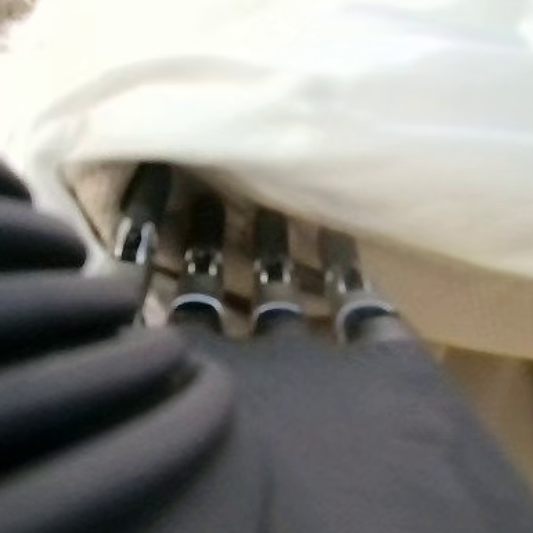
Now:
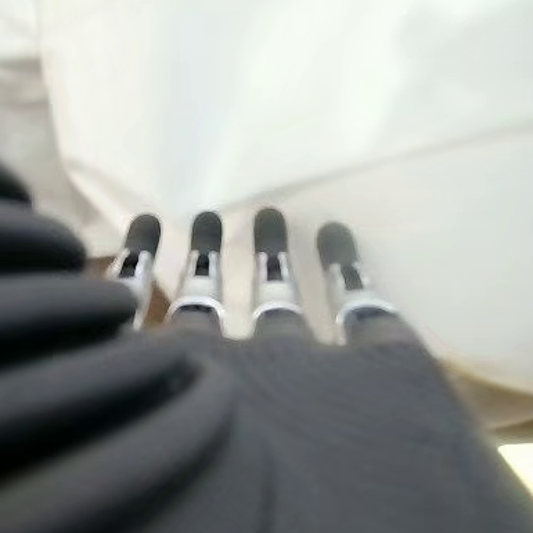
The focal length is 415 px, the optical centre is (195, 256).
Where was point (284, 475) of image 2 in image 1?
on the gripper
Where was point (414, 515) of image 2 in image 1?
on the gripper
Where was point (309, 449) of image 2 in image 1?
on the gripper
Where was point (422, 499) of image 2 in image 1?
on the gripper
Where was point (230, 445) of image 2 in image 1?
on the gripper
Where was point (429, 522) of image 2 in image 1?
on the gripper
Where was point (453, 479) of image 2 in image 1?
on the gripper
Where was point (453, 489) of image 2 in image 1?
on the gripper
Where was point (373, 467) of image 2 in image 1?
on the gripper
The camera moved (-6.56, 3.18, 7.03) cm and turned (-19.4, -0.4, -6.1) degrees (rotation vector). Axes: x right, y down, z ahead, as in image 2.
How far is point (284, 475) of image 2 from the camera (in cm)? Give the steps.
Same point in image 1: it moves with the camera, so can't triangulate
Depth by eye ≈ 5.2 cm
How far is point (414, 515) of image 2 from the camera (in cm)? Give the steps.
Same point in image 1: it moves with the camera, so can't triangulate
Depth by eye ≈ 4.9 cm
